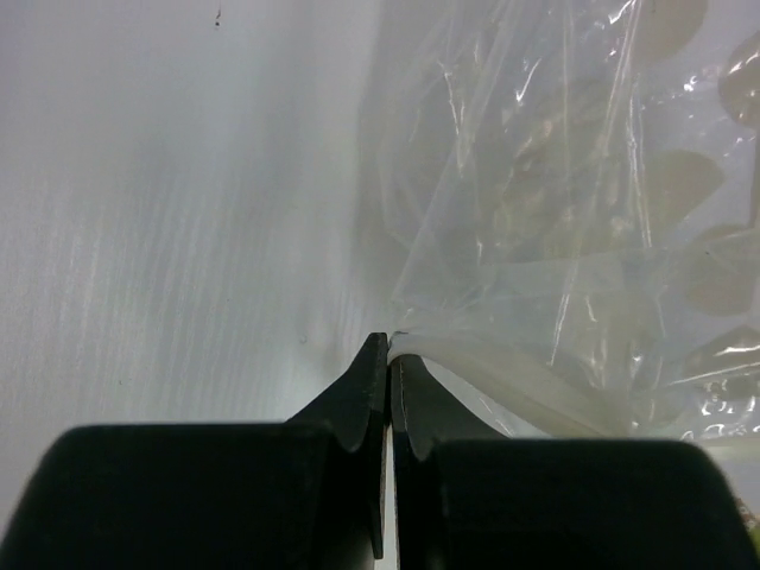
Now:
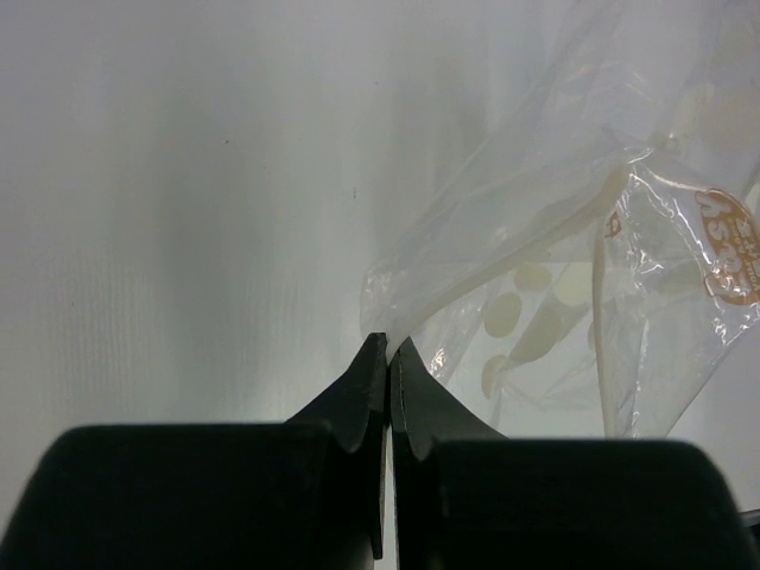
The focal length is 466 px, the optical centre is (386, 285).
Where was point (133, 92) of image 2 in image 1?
out of view
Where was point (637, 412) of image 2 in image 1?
hidden
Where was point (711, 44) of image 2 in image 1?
out of view
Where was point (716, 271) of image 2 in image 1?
out of view
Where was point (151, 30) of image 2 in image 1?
out of view
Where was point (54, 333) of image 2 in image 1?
out of view
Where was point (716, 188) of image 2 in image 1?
out of view
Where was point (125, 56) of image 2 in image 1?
out of view
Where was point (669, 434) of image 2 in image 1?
hidden
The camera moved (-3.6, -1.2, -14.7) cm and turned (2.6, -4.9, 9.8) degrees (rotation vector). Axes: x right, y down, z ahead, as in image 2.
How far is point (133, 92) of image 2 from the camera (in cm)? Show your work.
Same point in image 1: out of view, so can't triangulate
Depth by eye ≈ 26.9 cm
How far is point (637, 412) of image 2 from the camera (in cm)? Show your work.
Same point in image 1: hidden, so can't triangulate
Depth by eye ≈ 38.9 cm
